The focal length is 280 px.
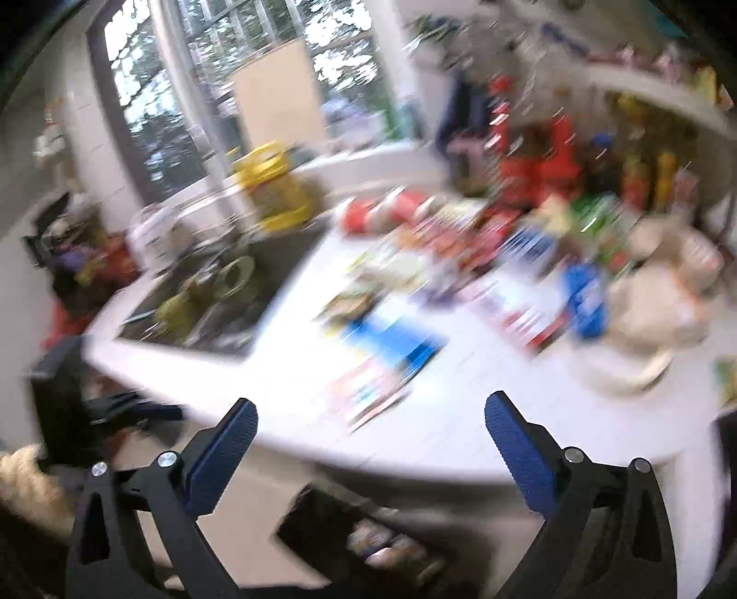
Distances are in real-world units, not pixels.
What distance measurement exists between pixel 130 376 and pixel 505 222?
0.79 metres

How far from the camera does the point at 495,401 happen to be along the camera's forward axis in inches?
3.90

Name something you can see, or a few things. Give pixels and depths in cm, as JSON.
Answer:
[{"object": "red-and-white packet", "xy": [368, 396], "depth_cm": 27.8}, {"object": "blue packet", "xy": [391, 341], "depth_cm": 32.0}, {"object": "sink", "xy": [198, 299], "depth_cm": 62.5}, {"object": "counter", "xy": [460, 442], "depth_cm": 22.3}]

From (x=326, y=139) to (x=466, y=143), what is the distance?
16.90 inches

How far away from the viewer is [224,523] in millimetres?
749

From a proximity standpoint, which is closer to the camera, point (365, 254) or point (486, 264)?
point (486, 264)

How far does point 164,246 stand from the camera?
2.380ft

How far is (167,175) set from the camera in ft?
2.96

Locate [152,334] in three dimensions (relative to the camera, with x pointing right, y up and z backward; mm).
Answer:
(-512, -34, -518)

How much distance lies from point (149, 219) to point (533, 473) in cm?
106.9

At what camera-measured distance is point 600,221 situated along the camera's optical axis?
25.4 cm

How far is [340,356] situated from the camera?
327 mm

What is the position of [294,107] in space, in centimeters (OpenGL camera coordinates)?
(-22.0, 60.5, -62.0)

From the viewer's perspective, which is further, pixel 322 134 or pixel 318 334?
pixel 322 134

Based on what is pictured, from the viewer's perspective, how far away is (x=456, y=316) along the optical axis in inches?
12.87

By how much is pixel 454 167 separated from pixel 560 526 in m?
0.60

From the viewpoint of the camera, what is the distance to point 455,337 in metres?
0.31

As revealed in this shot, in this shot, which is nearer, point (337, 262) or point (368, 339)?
point (368, 339)
